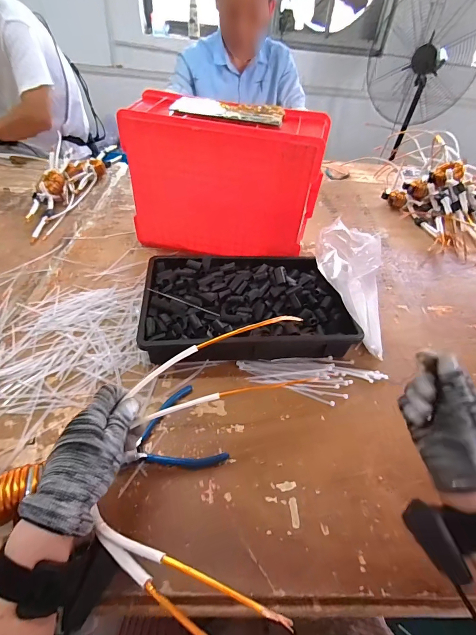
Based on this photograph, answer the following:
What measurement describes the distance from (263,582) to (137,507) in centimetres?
16.3

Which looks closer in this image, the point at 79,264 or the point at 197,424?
the point at 197,424

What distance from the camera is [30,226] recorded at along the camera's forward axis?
0.801m

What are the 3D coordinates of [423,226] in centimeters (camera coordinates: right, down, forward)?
(56.4, -27.6, 98.0)

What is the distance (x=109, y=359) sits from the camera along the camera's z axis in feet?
1.732

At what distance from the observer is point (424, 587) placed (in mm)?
351

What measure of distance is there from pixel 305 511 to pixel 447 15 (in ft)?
8.004

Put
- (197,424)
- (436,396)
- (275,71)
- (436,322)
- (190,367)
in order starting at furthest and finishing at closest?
(275,71)
(436,322)
(190,367)
(197,424)
(436,396)

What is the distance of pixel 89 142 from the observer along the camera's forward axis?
136.6 cm

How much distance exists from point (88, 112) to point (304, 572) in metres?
1.607

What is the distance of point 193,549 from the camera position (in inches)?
14.08

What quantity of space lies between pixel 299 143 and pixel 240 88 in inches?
29.79

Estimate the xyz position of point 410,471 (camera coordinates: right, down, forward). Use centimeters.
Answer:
(23.3, 20.8, 43.4)

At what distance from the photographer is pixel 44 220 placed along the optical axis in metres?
0.821

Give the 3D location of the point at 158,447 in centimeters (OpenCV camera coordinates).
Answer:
(-10.8, 17.6, 43.5)

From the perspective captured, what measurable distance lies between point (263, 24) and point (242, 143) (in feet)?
2.304

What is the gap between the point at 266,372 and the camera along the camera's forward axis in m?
0.538

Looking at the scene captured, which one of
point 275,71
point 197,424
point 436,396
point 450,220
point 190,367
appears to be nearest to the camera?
point 436,396

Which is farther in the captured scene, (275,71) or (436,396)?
(275,71)

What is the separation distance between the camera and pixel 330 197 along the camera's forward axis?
112.1cm

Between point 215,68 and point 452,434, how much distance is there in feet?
4.088

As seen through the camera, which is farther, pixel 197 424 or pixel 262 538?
pixel 197 424

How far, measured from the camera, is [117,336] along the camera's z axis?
568mm
